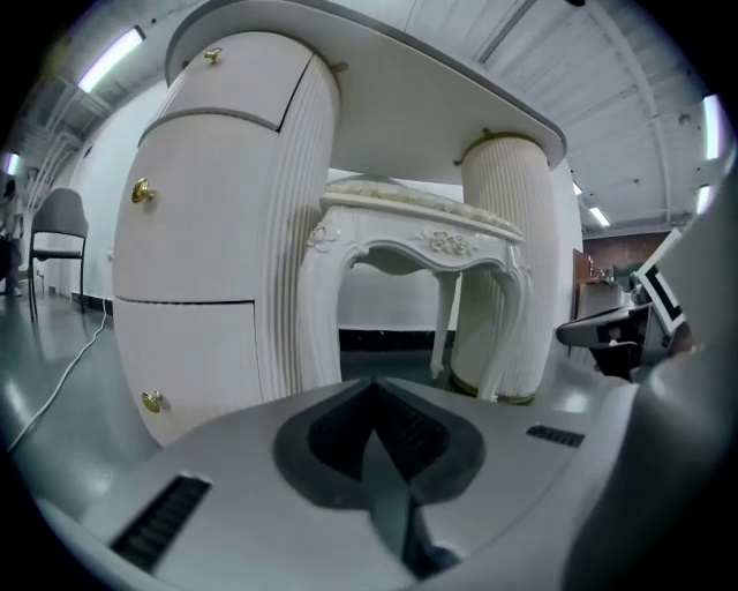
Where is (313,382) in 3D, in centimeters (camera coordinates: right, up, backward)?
(-7.3, -11.2, -20.5)

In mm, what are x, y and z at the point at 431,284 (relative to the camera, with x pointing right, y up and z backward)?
(297, 54, -809)

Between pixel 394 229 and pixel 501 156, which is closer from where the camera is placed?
pixel 394 229

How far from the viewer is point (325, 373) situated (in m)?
0.21

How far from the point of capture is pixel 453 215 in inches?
8.64

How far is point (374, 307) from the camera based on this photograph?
758 millimetres

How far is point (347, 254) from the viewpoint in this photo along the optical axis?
0.20 metres

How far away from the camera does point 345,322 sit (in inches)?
29.18

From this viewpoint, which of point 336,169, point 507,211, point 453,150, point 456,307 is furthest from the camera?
point 456,307

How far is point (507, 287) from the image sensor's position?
0.885ft

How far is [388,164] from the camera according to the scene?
553 millimetres

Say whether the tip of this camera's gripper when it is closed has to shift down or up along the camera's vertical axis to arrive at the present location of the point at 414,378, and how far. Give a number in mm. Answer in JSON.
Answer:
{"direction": "down", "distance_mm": 196}

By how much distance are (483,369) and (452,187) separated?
777 mm

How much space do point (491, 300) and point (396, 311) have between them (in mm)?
456

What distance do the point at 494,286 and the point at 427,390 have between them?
37.2cm

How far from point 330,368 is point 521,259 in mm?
365

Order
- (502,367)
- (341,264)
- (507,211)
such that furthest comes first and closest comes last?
(507,211) → (502,367) → (341,264)

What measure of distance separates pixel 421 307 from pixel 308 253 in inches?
27.67

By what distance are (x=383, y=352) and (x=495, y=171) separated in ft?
2.35

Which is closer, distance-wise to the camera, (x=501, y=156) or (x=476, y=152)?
(x=501, y=156)

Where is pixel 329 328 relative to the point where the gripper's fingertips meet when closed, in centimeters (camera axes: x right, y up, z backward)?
(-5.8, 1.3, -9.8)

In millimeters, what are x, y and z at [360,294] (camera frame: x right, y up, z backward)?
(-41, 4, -739)

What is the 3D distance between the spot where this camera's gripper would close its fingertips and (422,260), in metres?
0.17

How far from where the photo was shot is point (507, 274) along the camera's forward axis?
10.14 inches

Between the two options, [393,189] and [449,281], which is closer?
[393,189]

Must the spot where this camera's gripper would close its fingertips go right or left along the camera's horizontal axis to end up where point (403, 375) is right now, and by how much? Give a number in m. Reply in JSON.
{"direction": "right", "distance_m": 0.095}

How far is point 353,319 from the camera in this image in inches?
29.28
